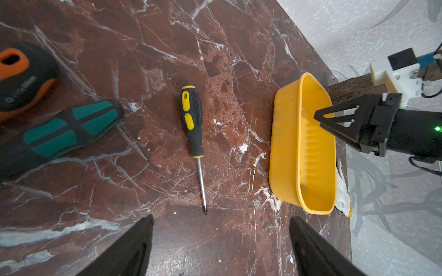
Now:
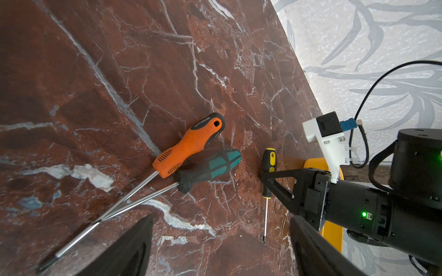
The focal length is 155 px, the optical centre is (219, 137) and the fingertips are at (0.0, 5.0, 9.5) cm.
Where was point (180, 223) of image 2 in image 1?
[24, 236]
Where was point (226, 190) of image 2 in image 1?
[124, 163]
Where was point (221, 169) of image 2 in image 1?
[60, 138]
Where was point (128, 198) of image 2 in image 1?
out of view
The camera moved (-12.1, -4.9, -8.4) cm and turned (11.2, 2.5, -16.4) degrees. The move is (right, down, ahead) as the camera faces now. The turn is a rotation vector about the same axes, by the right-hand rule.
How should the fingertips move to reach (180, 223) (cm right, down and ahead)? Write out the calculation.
Match in image 1: (24, 236)
Lens distortion: small
With the camera's turn undone = (24, 236) rotated by (-11.2, -2.5, 16.4) degrees = (-51, 216)
Parallax in x = -51 - 180 = -231 px
Pixels from centre = -51 - 219 = -270 px
Depth = (focal length * move right - pixels from centre * move ahead) / parallax = (155 * (-12.1) - (-270) * (-8.4)) / (-231) = (-1875.5 - 2268) / (-231) = -4143.5 / (-231) = 17.9 cm
Right of the camera ≈ -4.6 cm
Down from the camera ≈ 9.3 cm
Offset = (right, down, depth) - fingertips = (-4.6, 9.3, 17.9) - (0.0, 5.0, 9.5) = (-4.6, 4.3, 8.4) cm
Would the fingertips close on that exact spot? no
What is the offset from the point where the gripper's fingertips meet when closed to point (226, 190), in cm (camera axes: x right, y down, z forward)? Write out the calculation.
Match in image 1: (124, 163)
Lens distortion: small
With the camera's turn undone = (124, 163) rotated by (-11.2, -2.5, 16.4) degrees = (103, 165)
Parallax in x = 103 - 226 = -123 px
Pixels from centre = 103 - 219 = -116 px
Depth = (focal length * move right - pixels from centre * move ahead) / parallax = (155 * (-12.1) - (-116) * (-8.4)) / (-123) = (-1875.5 - 974.4) / (-123) = -2849.9 / (-123) = 23.2 cm
Right of the camera ≈ 1.0 cm
Down from the camera ≈ 7.4 cm
Offset = (right, down, depth) - fingertips = (1.0, 7.4, 23.2) - (0.0, 5.0, 9.5) = (1.0, 2.4, 13.7) cm
Would the fingertips close on that exact spot? no
